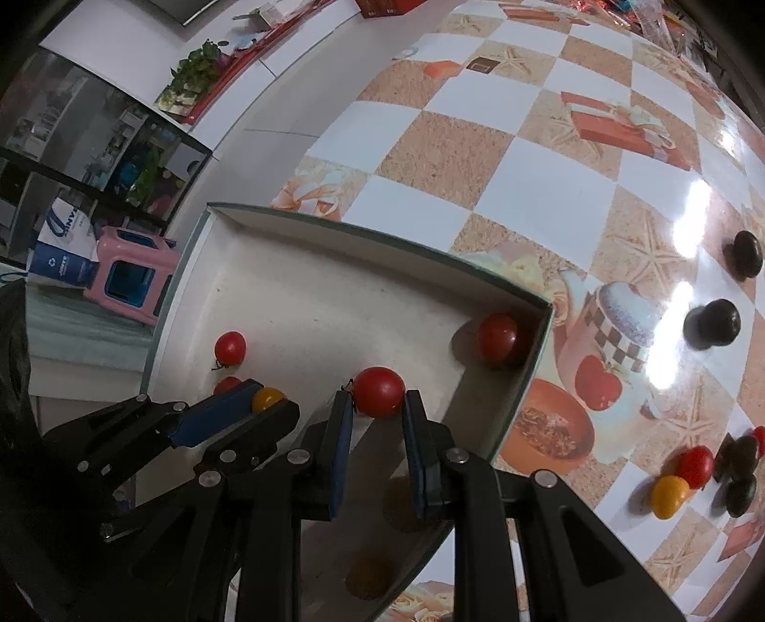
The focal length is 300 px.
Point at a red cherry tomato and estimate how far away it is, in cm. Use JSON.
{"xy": [379, 391], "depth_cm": 11.4}
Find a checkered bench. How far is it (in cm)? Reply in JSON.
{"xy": [540, 158], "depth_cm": 12.4}
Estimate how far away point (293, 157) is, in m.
0.996
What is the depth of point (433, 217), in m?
0.142
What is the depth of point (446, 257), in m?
0.102
